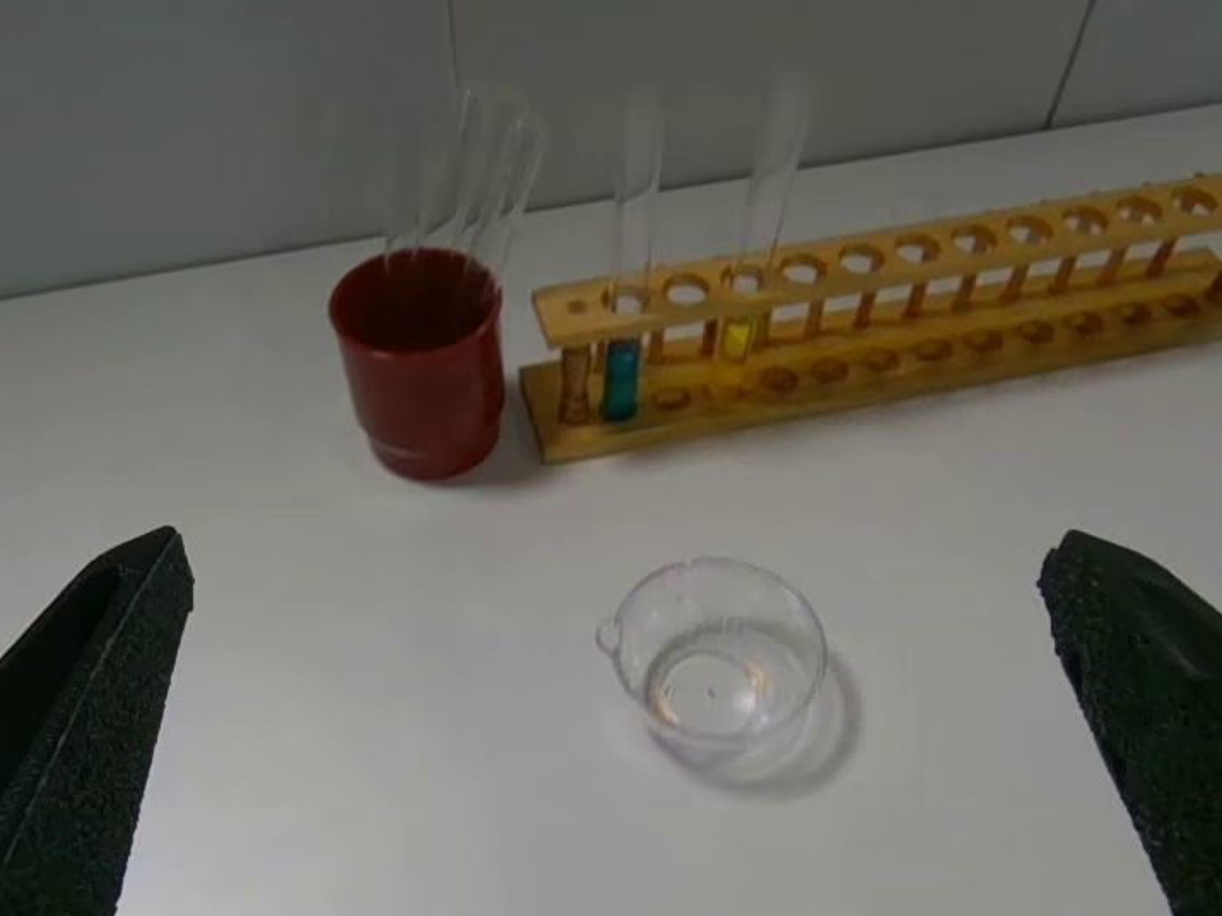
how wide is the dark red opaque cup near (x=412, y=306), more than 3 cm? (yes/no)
Yes.
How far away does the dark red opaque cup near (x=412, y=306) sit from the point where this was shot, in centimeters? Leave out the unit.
55
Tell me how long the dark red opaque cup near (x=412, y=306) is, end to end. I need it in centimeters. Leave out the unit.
11
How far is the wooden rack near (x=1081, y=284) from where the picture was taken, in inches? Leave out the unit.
24
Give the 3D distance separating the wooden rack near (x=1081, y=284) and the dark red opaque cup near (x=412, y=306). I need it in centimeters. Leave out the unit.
36
